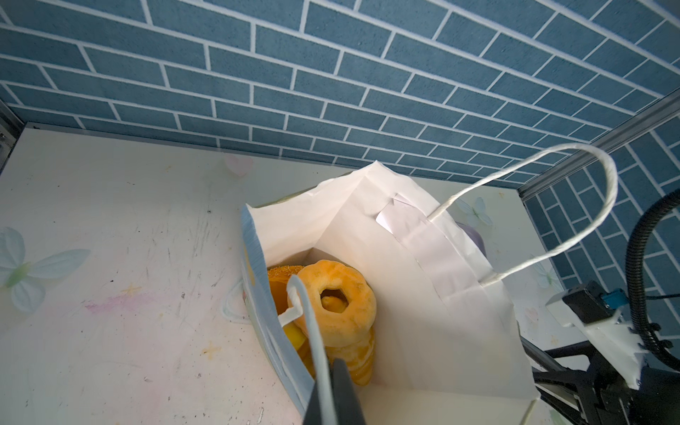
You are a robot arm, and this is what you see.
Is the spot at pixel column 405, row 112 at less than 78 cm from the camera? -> yes
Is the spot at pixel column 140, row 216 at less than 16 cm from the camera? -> no
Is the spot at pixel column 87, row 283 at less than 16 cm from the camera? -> no
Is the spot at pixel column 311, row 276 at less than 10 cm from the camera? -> no
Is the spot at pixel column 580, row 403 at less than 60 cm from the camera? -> yes
